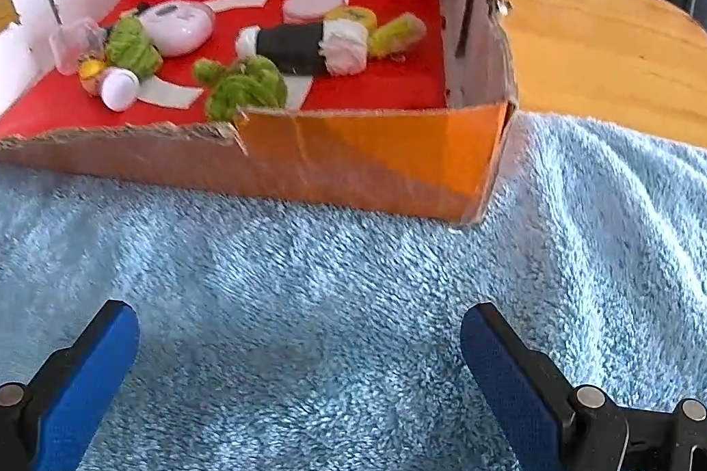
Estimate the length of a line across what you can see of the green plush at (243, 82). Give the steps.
True size ~ 2.9 cm
Edges: (209, 92), (280, 73)
Size in pixels = sqrt((280 - 209)**2 + (92 - 73)**2) = 73 px
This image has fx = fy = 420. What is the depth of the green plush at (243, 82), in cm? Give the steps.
Depth = focal length * true size / size in pixels = 420 * 2.9 / 73 = 16.7 cm
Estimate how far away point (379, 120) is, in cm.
10.3
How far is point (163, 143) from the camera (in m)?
0.12
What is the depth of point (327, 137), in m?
0.11
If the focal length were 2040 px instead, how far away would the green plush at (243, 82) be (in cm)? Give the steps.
Depth = focal length * true size / size in pixels = 2040 * 2.9 / 73 = 81.0 cm
